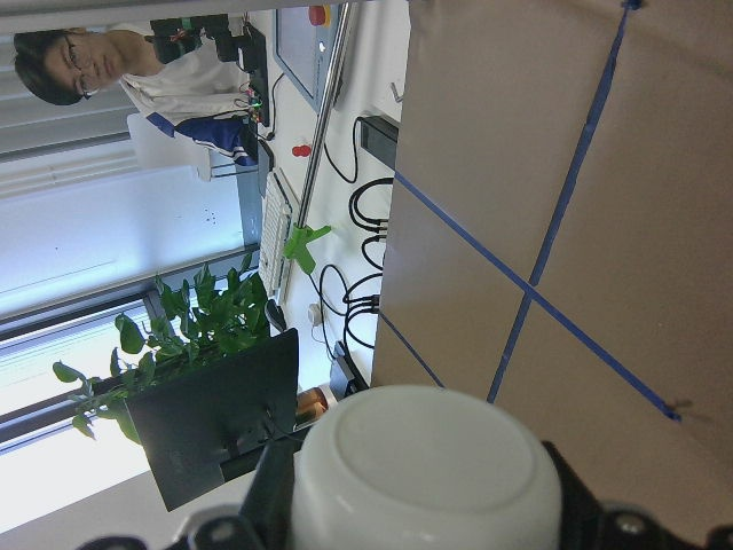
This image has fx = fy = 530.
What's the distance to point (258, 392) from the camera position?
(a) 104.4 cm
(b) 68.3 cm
a
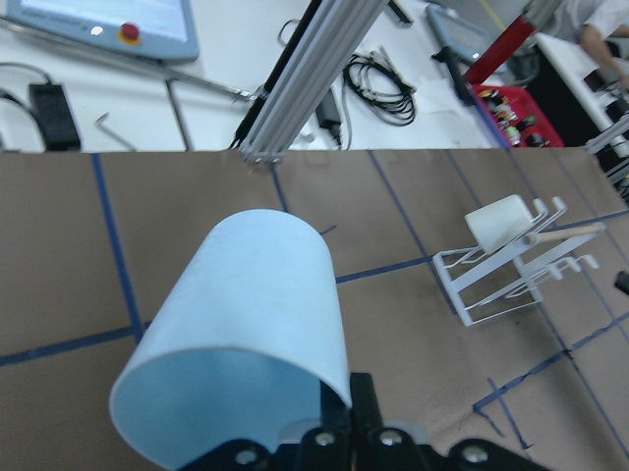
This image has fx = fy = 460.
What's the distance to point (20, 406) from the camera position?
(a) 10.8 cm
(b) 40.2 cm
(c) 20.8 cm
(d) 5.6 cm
b
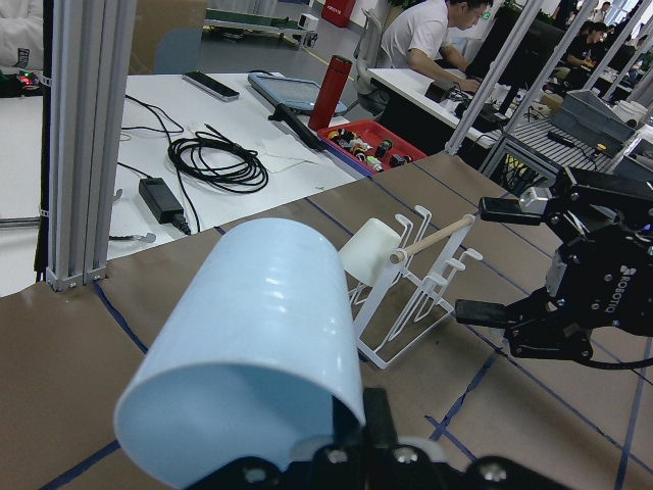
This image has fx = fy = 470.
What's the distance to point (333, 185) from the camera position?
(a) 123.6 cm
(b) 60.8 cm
a
